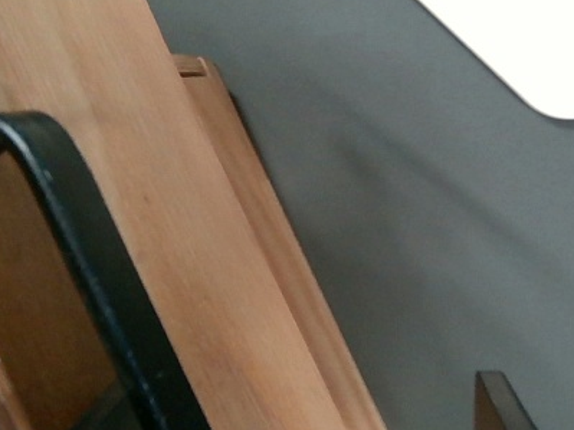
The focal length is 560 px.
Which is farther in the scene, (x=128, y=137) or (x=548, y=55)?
(x=548, y=55)

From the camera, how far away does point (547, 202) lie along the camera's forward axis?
328 mm

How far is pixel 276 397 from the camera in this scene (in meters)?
0.203

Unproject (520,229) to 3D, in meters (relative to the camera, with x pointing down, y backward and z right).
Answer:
(0.009, -0.340, 0.148)

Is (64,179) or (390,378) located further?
(390,378)

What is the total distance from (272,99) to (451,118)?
0.427 feet

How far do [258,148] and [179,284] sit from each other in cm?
24.3

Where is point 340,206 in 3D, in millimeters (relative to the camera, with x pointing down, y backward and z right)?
(-6, -396, 39)

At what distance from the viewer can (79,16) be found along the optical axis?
19.2cm

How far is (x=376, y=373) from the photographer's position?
16.35 inches

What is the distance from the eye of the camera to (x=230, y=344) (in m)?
0.193

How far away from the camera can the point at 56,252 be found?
0.158m

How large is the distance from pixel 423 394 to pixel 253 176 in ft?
0.661

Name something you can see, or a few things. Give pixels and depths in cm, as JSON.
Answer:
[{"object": "black handle", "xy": [89, 263], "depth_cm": 11.5}]

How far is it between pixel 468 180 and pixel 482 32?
0.303 feet

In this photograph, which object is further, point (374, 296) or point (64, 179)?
point (374, 296)

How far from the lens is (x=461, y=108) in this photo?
34.0 cm

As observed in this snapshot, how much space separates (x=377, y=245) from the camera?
38.9cm
